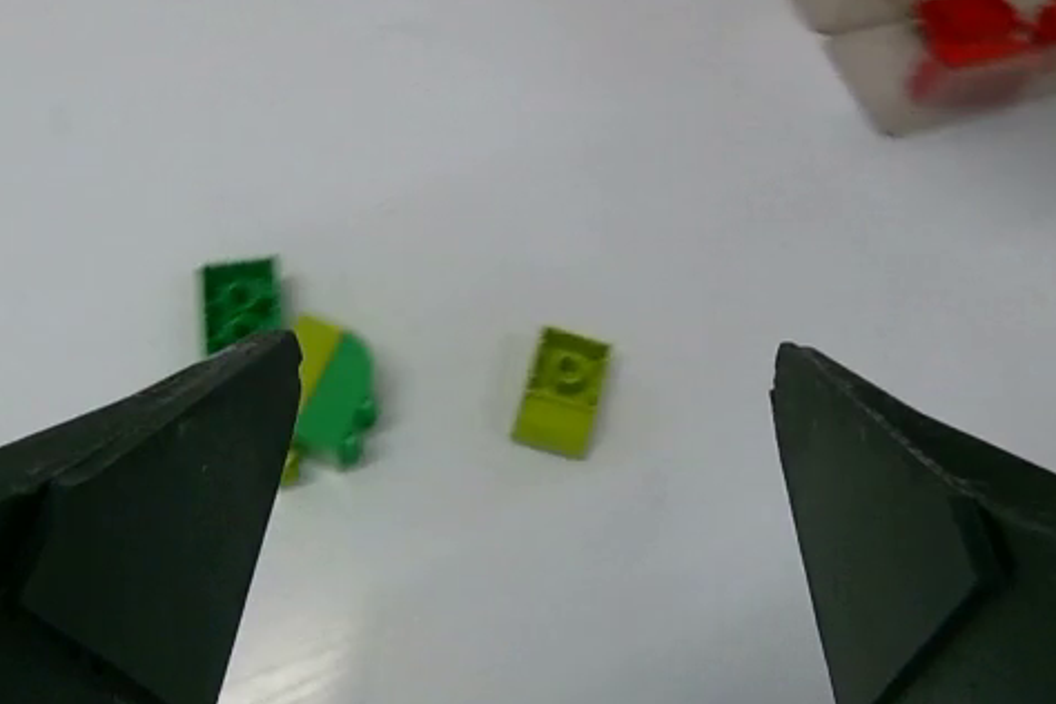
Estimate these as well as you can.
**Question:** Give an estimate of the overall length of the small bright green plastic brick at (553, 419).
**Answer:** 5.1 cm

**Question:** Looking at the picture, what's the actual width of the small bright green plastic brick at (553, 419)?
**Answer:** 3.0 cm

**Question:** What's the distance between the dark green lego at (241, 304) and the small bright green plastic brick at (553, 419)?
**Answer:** 13.8 cm

